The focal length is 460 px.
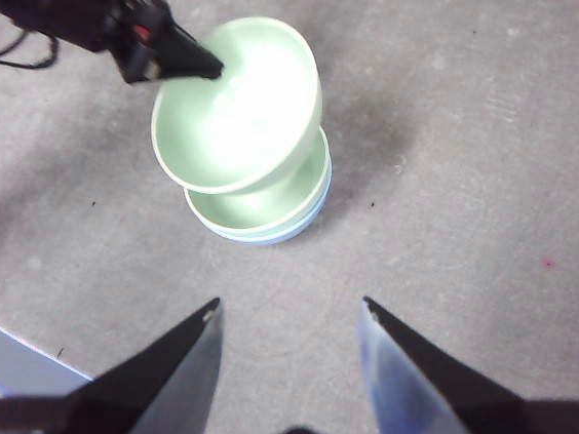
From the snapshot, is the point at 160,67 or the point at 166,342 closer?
the point at 166,342

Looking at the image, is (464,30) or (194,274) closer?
(194,274)

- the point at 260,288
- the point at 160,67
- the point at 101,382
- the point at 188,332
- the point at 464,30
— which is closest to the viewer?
the point at 101,382

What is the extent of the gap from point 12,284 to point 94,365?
0.136 m

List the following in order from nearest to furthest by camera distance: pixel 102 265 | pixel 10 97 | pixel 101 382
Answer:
pixel 101 382, pixel 102 265, pixel 10 97

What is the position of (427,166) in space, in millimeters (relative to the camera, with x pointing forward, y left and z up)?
(451, -135, 49)

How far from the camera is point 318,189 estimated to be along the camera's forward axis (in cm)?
38.7

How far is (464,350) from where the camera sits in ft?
1.240

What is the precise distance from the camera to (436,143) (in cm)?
46.0

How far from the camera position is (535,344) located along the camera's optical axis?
1.214 ft

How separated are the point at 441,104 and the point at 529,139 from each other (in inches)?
3.54

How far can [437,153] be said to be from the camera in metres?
0.455

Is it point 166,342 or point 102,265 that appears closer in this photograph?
point 166,342

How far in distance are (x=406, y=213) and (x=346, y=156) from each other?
0.087 meters

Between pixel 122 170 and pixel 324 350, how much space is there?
0.299 meters

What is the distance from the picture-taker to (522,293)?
0.388 m

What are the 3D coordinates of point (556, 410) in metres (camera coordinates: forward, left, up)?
(0.057, -0.033, -0.024)

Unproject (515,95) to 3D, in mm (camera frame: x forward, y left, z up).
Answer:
(466, -227, 122)

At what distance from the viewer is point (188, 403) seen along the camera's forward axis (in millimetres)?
98

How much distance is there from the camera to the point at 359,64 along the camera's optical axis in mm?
521

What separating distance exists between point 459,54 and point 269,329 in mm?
352

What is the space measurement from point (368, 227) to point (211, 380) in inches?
13.25

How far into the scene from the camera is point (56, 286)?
47.2 centimetres
